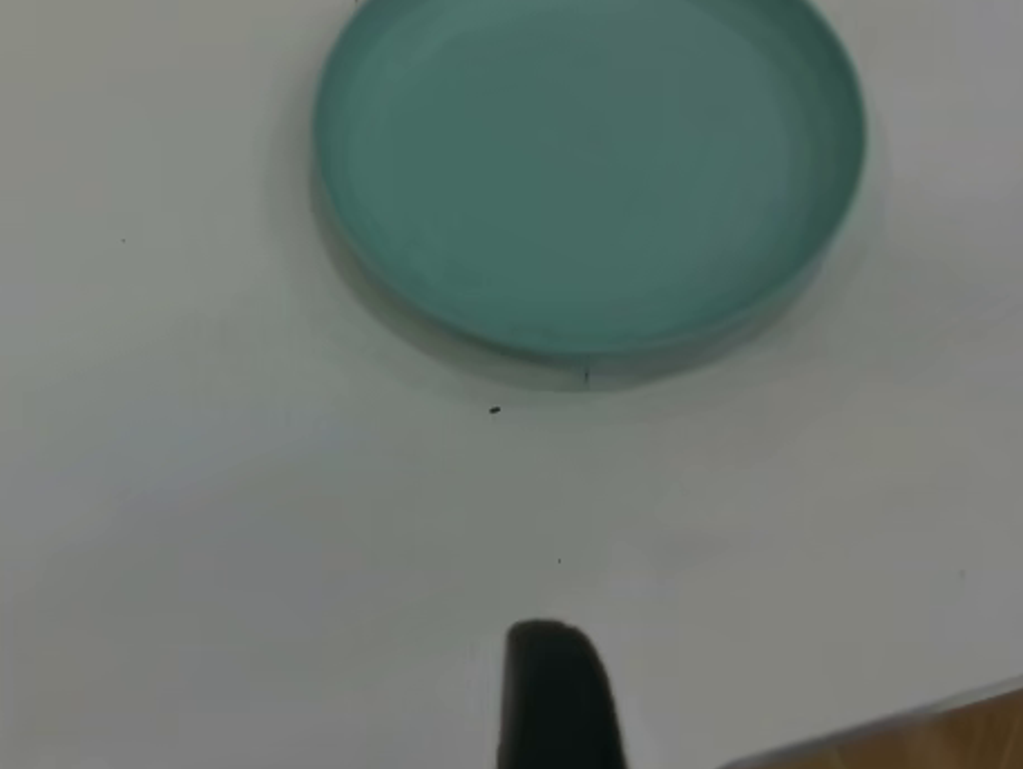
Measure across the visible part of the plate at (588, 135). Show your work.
True size ≈ 19.9 cm
Edges: (313, 139), (865, 139)
Size in the image = 865 - 313 = 552 px
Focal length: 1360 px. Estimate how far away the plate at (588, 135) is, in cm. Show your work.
Depth = focal length · true size / size in the image = 1360 · 19.9 / 552 = 49.0 cm
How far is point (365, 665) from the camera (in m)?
0.441
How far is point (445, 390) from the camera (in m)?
0.483
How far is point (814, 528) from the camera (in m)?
0.448
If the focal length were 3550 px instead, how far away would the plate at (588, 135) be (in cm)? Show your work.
Depth = focal length · true size / size in the image = 3550 · 19.9 / 552 = 128.0 cm
